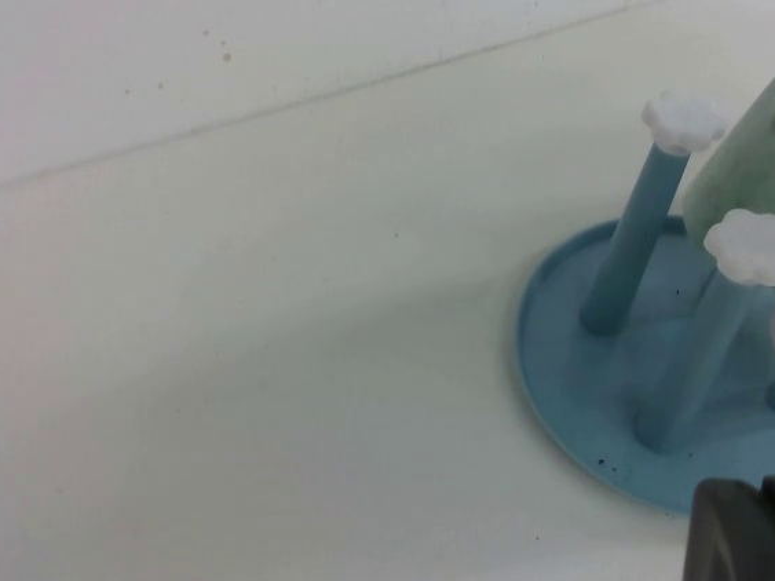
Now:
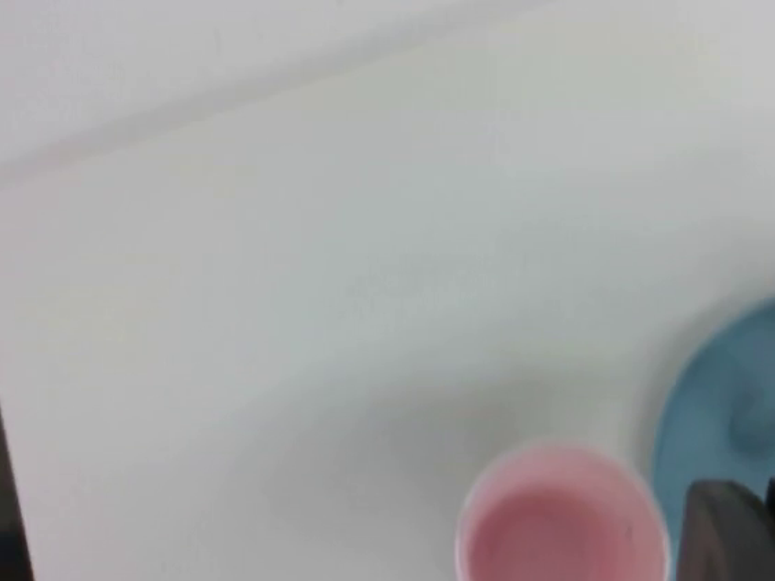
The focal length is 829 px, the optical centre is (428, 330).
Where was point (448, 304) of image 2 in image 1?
[324, 285]
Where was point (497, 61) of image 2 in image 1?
[350, 114]
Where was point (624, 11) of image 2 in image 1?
[448, 77]
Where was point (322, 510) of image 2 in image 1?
[215, 460]
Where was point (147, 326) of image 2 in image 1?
[38, 328]
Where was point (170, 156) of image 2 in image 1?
[63, 197]
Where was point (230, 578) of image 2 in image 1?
[121, 532]
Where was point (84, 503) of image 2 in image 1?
out of view
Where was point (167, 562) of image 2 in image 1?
[53, 525]
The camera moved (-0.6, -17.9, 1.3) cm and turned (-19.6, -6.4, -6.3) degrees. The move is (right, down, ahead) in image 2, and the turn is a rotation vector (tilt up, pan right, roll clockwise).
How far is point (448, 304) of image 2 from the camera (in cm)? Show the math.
In image 1: (324, 285)
Lens distortion: small
Corrected for the turn = (324, 285) rotated by (19.6, 6.4, 6.3) degrees = (436, -22)
Parallax in y = -22 - 304 = -326 px
Pixels from centre = -22 - 330 = -352 px
Depth = (focal length * move down - pixels from centre * move ahead) / parallax = (829 * (-17.9) - (-352) * 1.3) / (-326) = (-14839.1 - (-457.6)) / (-326) = -14381.5 / (-326) = 44.1 cm
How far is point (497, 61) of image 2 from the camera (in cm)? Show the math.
In image 1: (350, 114)
Lens distortion: small
Corrected for the turn = (350, 114) rotated by (19.6, 6.4, 6.3) degrees = (484, -235)
Parallax in y = -235 - 61 = -296 px
Pixels from centre = -235 - 330 = -565 px
Depth = (focal length * move down - pixels from centre * move ahead) / parallax = (829 * (-17.9) - (-565) * 1.3) / (-296) = (-14839.1 - (-734.5)) / (-296) = -14104.6 / (-296) = 47.7 cm
